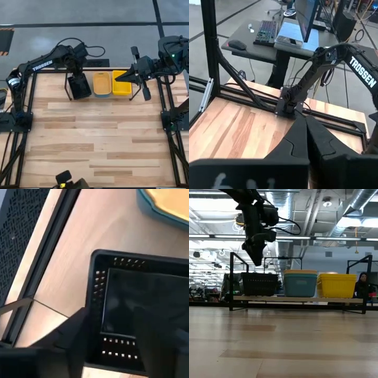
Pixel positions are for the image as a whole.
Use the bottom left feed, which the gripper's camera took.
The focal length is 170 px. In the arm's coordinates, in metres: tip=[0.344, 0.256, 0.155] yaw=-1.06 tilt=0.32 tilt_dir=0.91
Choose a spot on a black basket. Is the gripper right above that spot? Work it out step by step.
Black basket: pixel (161, 307)
Where the gripper would land: (113, 295)
Error right in the image ≈ 0.060 m
Error up in the image ≈ -0.015 m
Image right, in the arm's axes = (cos(yaw), sin(yaw)) = (cos(-1.06), sin(-1.06)) = (0.489, -0.872)
Image up, in the arm's axes = (-sin(yaw), cos(yaw)) = (0.872, 0.489)
Move = error right × image right + error up × image up = 0.060 × (0.489, -0.872) + (-0.015) × (0.872, 0.489) = (0.016, -0.060) m
Target = tip + move = (0.344, 0.256) + (0.016, -0.060) = (0.360, 0.196) m
Distance to move = √(0.016² + (-0.060)²) = 0.062 m
Lined up (within 0.02 m)? 0.062 ≥ 0.02, so no
